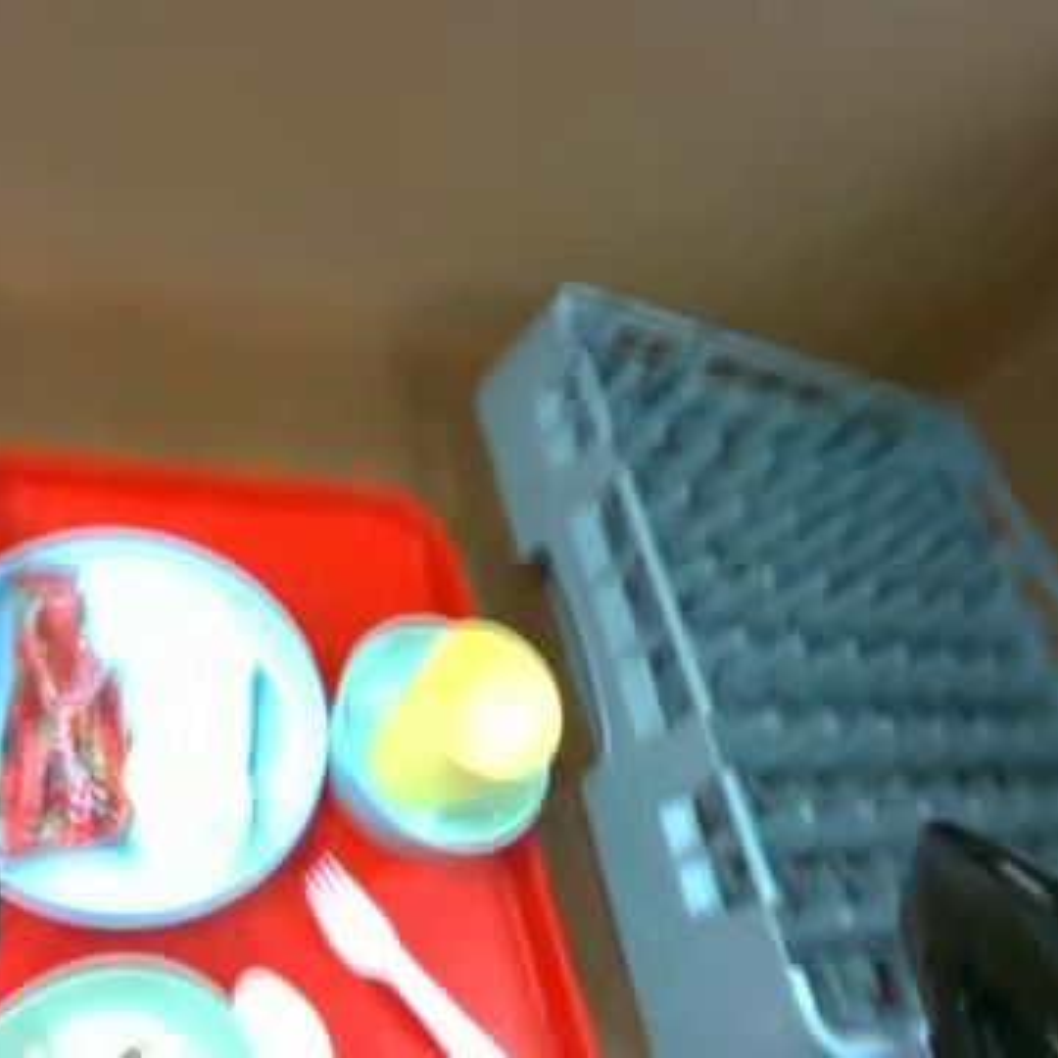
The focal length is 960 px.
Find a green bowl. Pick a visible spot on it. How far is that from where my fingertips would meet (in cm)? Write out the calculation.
Where the fingertips would meet: at (439, 869), depth ≈ 9.5 cm
Green bowl: at (110, 1000), depth ≈ 34.9 cm
Forward = object depth − fingertip depth = 34.9 − 9.5 = 25.4 cm
Right of the fingertips ≈ -12.4 cm
Down from the fingertips ≈ 13.9 cm
Total distance = √(forward² + right² + down²) = √(25.4² + (-12.4)² + 13.9²) = 31.5 cm
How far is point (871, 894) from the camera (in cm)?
50.9
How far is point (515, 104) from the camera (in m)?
0.569
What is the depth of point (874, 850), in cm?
54.4
